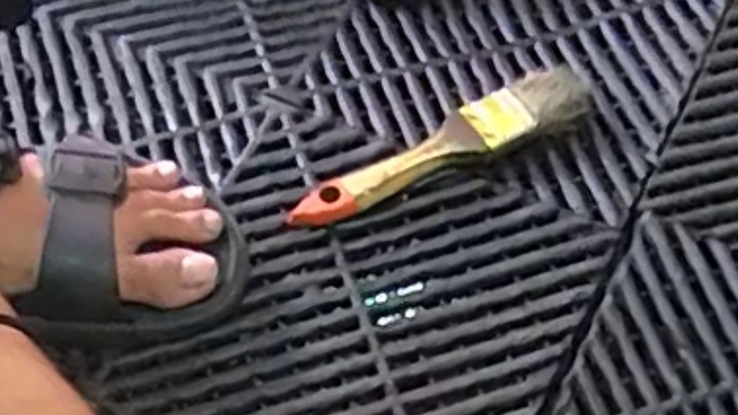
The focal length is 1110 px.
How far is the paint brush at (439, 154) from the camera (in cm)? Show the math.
Edge pixels: (286, 216), (592, 90)
True size parallel to the image plane ~ 18.1 cm
Size in pixels = sqrt((592 - 286)**2 + (216 - 90)**2) = 331 px
Distance = focal length * true size / size in pixels = 1110 * 18.1 / 331 = 60.7 cm
